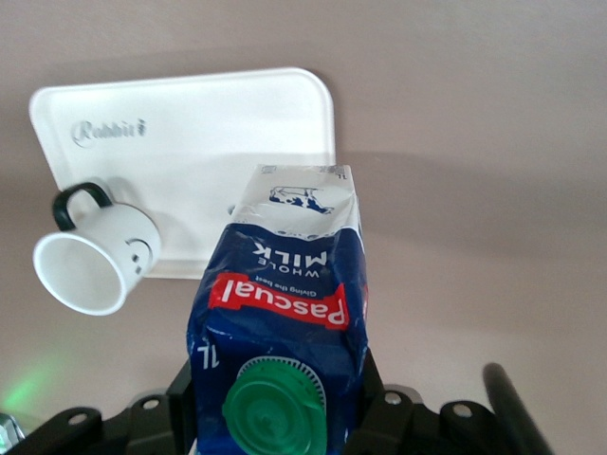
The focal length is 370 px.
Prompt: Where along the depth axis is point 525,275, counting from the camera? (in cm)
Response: 38.1 cm.

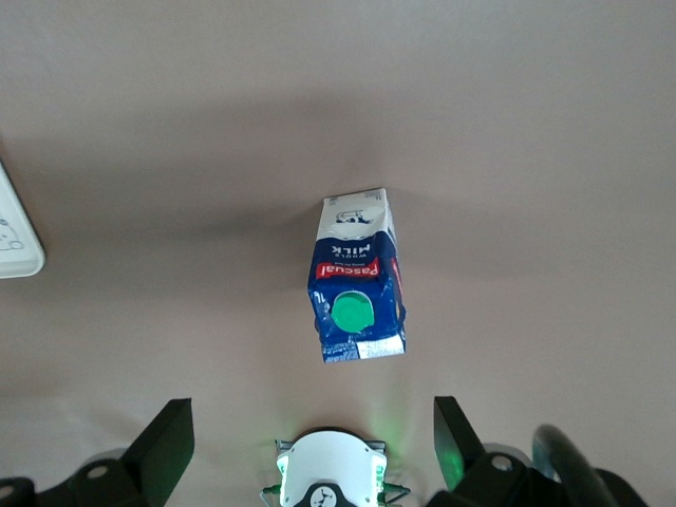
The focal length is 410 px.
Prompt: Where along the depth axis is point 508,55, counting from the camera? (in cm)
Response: 41.3 cm.

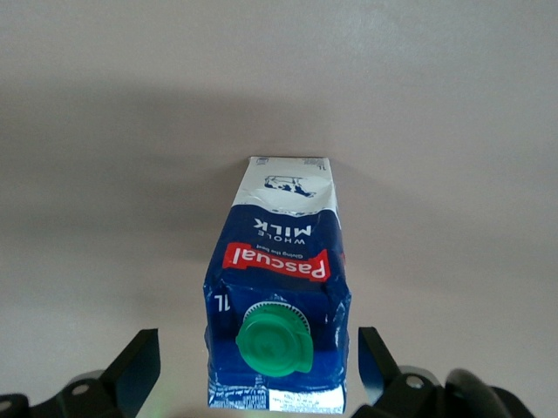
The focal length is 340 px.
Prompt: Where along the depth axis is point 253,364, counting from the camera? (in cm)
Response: 14.9 cm.

